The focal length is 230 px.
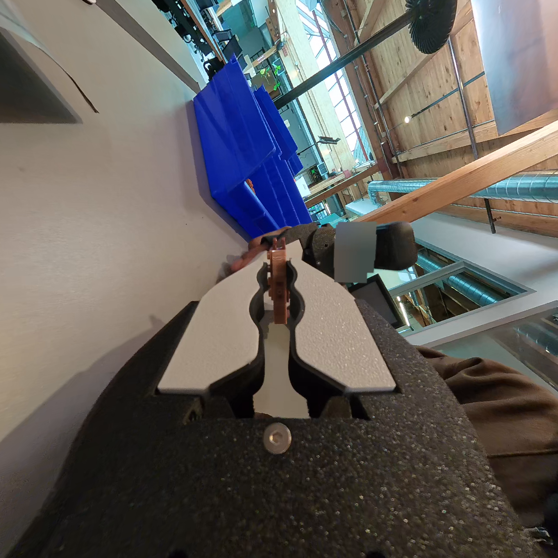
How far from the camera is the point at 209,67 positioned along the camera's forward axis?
3.555 m

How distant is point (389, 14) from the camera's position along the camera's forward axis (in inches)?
151.92

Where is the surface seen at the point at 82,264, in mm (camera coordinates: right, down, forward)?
(-97, -7, 115)

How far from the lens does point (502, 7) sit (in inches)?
57.78

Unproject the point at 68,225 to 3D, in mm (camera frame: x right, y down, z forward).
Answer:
(-105, -27, 117)

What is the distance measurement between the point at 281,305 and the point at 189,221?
5.80 inches

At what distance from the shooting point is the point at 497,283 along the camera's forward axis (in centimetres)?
248.4

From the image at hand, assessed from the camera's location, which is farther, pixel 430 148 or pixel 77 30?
pixel 430 148

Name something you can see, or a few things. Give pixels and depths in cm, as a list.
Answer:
- pale grey table [90,241]: 12.5 cm
- thin brown-and-orange lego assembly [278,286]: 13.5 cm

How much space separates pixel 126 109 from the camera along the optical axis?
0.212m

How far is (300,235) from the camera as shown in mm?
247

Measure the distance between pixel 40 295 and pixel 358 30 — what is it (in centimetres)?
699.7

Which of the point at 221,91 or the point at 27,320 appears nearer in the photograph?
the point at 27,320

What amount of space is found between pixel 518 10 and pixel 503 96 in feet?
1.486

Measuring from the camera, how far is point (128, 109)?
0.214m

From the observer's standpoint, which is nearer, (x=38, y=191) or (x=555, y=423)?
(x=38, y=191)

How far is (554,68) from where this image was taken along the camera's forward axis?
1.555 meters

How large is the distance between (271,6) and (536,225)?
20.873 ft
